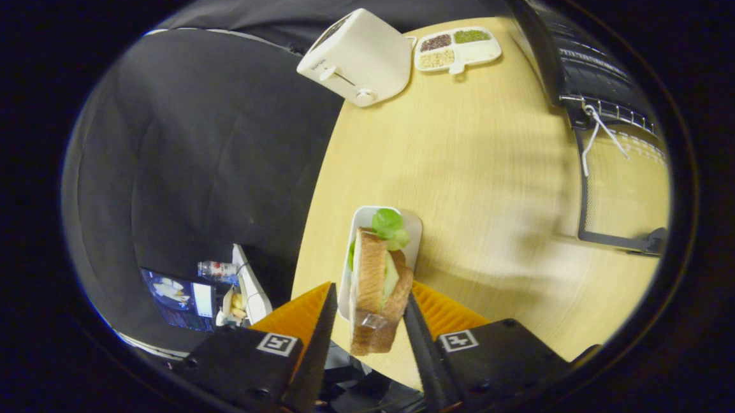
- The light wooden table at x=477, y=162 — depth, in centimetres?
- 20.3 centimetres
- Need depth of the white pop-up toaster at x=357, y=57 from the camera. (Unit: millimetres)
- 216 millimetres
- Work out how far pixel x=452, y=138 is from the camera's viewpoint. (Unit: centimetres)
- 23.3 centimetres
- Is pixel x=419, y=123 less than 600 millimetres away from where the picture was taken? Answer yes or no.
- yes
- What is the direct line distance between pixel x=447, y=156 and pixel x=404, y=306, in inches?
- 7.9 inches
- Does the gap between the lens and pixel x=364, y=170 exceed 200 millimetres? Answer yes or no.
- yes
